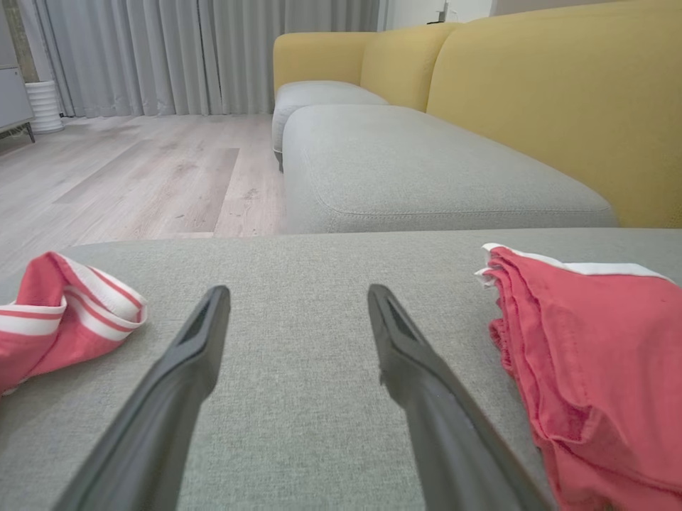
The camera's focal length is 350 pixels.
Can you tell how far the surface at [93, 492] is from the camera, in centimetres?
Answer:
4.8
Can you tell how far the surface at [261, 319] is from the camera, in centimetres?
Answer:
25.5
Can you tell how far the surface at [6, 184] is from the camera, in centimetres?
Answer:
148.2
